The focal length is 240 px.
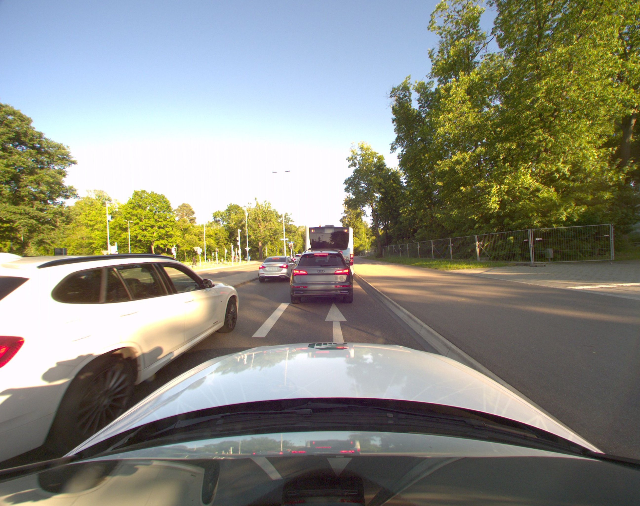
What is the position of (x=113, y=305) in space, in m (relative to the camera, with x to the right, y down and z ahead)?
(-1.94, 0.49, 2.21)

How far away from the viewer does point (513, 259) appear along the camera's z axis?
15525 millimetres

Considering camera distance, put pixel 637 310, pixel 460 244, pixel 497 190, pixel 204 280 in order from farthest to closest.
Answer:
pixel 460 244
pixel 497 190
pixel 637 310
pixel 204 280

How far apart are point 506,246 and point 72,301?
19862mm

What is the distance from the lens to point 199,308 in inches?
138

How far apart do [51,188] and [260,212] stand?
133 ft

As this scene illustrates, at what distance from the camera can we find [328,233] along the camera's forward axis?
12.5 m

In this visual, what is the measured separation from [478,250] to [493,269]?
5797 millimetres

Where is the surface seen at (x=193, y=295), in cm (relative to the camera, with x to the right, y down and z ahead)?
(-187, 63, 343)

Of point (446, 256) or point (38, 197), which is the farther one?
point (38, 197)

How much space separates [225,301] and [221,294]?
0.26m

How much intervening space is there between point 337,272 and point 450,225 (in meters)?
16.4

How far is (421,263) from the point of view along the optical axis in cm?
1857

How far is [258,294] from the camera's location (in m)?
9.12

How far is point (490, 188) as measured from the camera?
1733 cm

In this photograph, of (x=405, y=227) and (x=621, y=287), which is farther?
(x=405, y=227)

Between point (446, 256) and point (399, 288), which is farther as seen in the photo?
point (446, 256)

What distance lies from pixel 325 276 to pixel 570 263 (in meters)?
14.4

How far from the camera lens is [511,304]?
17.7 ft

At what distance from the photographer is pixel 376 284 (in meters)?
9.75

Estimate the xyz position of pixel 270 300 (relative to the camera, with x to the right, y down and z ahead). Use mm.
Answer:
(-1765, 1574, 7751)

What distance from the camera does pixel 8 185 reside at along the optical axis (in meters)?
25.9

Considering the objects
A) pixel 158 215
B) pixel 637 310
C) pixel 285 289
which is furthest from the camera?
pixel 158 215
